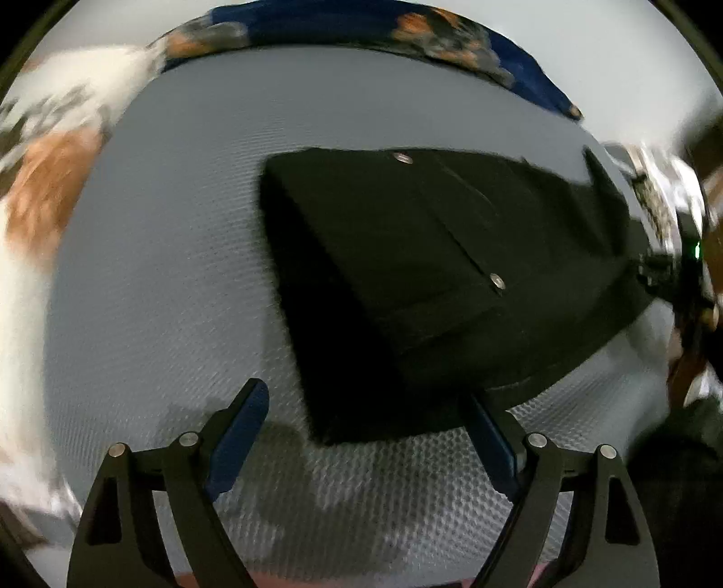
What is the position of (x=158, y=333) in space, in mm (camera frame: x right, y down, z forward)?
(-139, 19, 152)

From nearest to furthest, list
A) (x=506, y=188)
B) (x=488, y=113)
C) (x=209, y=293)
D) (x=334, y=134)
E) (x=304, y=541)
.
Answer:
(x=304, y=541)
(x=209, y=293)
(x=506, y=188)
(x=334, y=134)
(x=488, y=113)

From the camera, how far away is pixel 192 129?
21.2 centimetres

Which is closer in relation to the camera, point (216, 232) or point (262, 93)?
point (216, 232)

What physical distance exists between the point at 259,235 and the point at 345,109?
0.20m

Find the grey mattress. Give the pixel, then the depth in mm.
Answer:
(158, 272), 164 mm

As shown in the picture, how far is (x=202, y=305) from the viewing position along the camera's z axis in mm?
166

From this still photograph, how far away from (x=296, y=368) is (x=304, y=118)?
9.85 inches

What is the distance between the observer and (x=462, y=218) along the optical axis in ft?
0.56

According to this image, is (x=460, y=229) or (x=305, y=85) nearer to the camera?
(x=460, y=229)

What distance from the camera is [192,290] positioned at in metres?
0.17

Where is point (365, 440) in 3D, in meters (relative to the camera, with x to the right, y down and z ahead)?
(0.001, 0.082, 0.157)

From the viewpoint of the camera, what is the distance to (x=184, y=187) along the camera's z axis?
0.19 metres

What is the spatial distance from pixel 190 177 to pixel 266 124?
98 mm

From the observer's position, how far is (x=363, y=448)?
0.16m

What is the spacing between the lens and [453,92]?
1.141 ft

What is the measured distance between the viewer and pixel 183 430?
13.7cm

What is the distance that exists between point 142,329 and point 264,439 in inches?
4.48
